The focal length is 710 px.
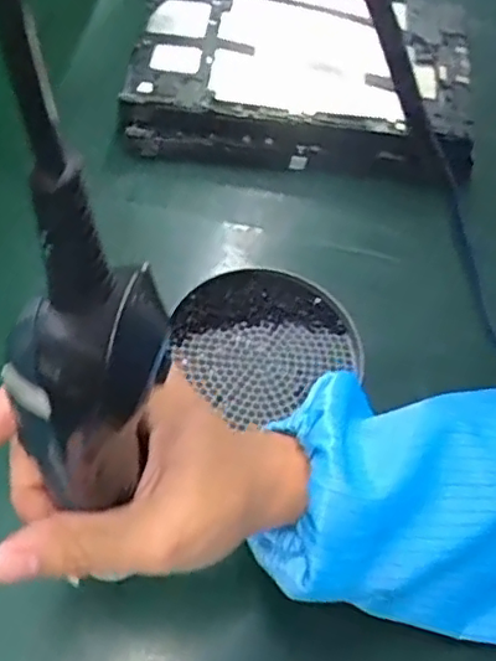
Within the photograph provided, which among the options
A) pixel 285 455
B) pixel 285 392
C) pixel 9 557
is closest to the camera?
pixel 9 557

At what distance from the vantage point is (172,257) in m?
0.468

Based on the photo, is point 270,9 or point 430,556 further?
point 270,9

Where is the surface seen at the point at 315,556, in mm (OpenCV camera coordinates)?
(26, 86, 276)

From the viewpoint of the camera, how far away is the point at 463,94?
0.481 m

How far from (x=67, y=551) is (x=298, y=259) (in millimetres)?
256

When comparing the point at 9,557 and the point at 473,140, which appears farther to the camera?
the point at 473,140

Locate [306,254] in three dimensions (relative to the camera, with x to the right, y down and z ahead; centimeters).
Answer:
(3.7, -4.8, 44.4)

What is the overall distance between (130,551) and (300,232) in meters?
0.265

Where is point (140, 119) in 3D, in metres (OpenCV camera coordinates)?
(-0.072, -0.141, 0.466)

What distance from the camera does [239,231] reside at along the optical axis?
458 millimetres

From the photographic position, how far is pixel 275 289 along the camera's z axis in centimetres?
42.2

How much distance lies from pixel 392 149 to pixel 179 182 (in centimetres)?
14.3

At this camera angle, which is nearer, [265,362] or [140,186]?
[265,362]

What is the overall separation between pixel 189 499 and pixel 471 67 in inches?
15.24

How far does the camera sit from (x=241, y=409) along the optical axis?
0.394 m

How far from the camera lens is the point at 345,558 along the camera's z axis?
0.279 meters

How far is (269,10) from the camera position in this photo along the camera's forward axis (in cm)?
50.1

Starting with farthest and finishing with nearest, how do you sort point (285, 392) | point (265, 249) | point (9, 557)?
point (265, 249)
point (285, 392)
point (9, 557)

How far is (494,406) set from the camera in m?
0.340

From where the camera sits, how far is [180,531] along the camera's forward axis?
9.63 inches

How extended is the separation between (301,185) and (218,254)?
0.073m

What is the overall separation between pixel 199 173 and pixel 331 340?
0.148m
